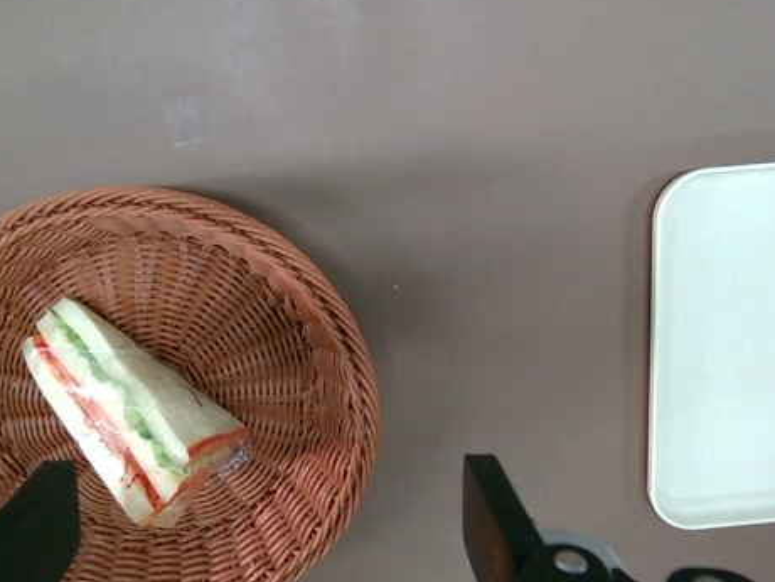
Pushing it toward the image centre, which direction does the sandwich go: left or right?
right
If the robot turns its camera a little to the right, does the tray at x=757, y=334 move toward the middle of the view?
yes
In a left-right mirrored copy of this photo, which side shows the sandwich, left or right?
right
If this photo were flipped top to bottom, which half would the part of the tray at x=757, y=334 appear in, left or right?
right
